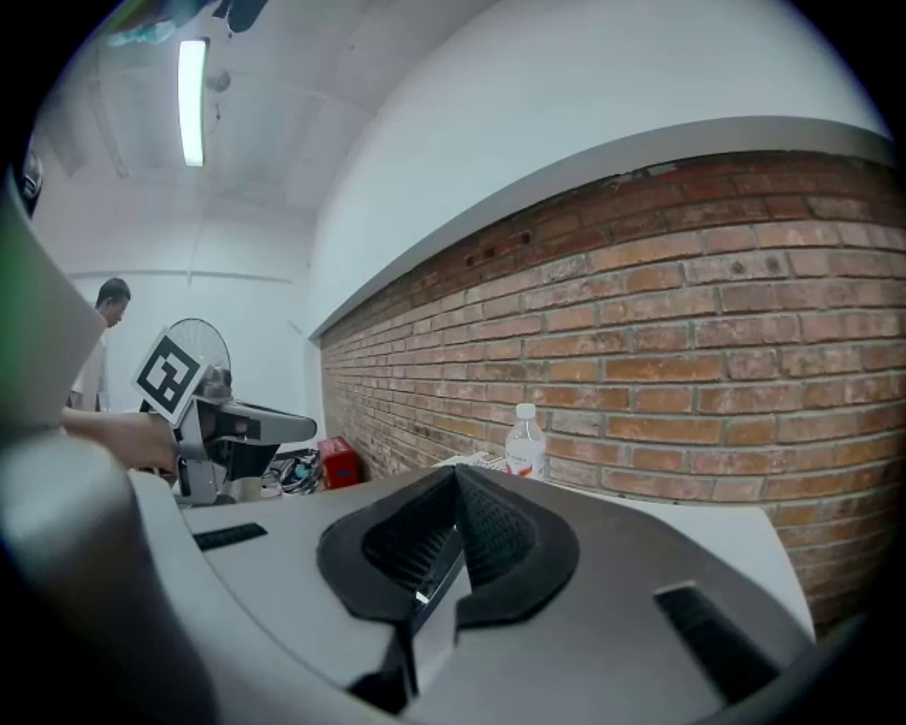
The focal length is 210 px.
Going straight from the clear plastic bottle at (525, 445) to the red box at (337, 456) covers 127 cm.
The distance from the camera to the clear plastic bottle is 32 cm.
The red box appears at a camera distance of 117 cm.
